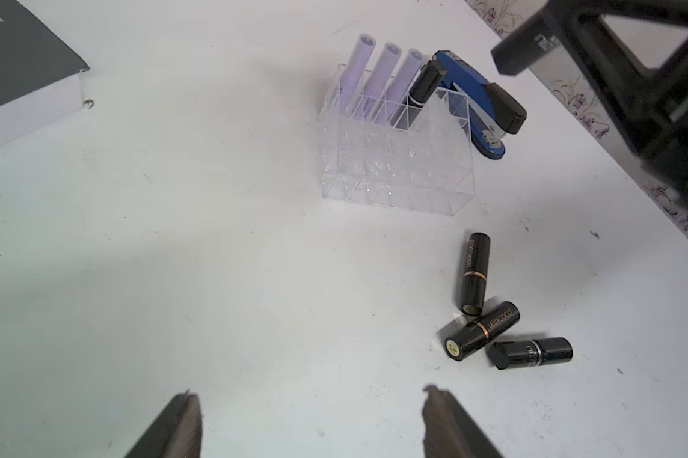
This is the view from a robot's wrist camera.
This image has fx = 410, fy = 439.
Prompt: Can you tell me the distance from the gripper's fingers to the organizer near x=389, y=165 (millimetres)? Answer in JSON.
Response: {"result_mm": 350}

